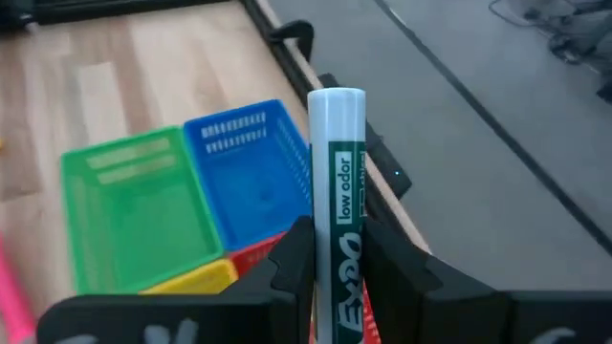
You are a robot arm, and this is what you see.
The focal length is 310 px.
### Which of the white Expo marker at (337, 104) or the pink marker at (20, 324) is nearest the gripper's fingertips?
the white Expo marker

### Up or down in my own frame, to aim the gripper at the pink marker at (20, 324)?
down

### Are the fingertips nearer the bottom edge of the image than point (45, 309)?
no

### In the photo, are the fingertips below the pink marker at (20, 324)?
no

